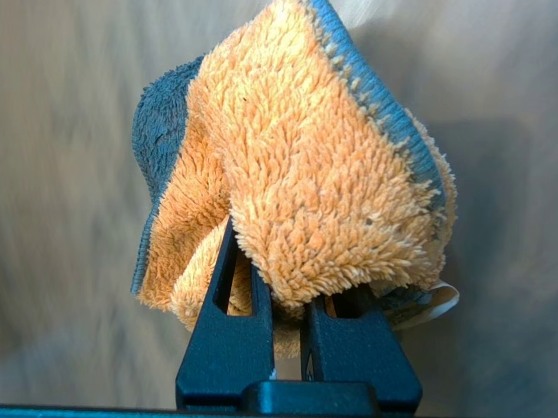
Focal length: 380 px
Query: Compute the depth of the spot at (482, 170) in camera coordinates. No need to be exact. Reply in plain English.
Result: The spot at (482, 170) is at a depth of 0.11 m.
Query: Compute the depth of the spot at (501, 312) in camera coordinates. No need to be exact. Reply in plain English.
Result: The spot at (501, 312) is at a depth of 0.12 m.
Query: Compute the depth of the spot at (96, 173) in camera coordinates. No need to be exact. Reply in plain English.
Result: The spot at (96, 173) is at a depth of 0.19 m.
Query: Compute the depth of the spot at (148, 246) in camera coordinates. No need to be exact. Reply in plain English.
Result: The spot at (148, 246) is at a depth of 0.12 m.
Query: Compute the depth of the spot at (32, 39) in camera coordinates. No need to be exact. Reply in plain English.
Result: The spot at (32, 39) is at a depth of 0.17 m.
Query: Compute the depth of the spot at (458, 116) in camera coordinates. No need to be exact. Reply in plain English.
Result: The spot at (458, 116) is at a depth of 0.10 m.
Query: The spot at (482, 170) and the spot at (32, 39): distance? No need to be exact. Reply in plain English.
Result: The spot at (32, 39) lies at a distance from the spot at (482, 170) of about 0.20 m.
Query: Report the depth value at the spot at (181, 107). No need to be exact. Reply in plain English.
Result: The spot at (181, 107) appears at a camera distance of 0.11 m.
